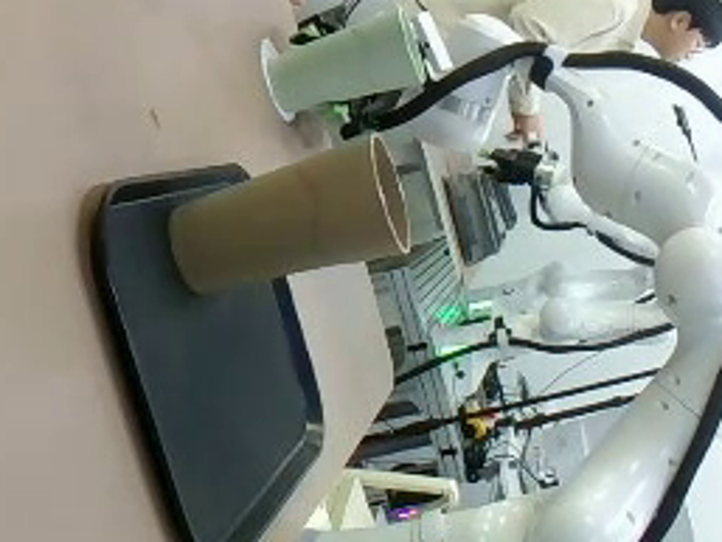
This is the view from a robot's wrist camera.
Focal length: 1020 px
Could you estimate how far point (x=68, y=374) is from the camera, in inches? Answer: Estimated at 21.0 in.
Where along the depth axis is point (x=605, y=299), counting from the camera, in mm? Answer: Maybe 2745 mm.
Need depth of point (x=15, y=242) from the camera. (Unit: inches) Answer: About 20.3 in.
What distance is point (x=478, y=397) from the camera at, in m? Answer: Estimated at 2.804 m.
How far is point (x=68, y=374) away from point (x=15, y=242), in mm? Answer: Approximately 77 mm.
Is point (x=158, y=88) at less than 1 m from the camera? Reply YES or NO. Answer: YES
